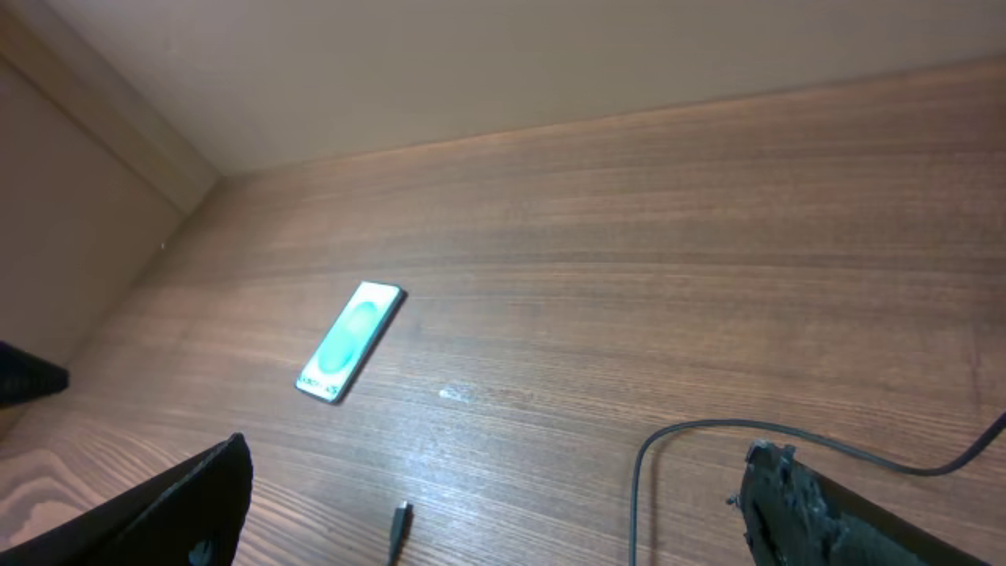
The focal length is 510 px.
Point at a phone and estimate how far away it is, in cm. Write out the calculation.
Position in the image: (334, 367)
Endpoints: (315, 395), (385, 285)
Size in pixels = √((385 - 315)² + (395 - 285)²) = 130 px
Physical size ≈ 14.1 cm
Depth = focal length × physical size / size in pixels = 510 × 14.1 / 130 = 55.3 cm
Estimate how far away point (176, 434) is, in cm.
58.7
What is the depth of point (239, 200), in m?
0.906
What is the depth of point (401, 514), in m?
0.409
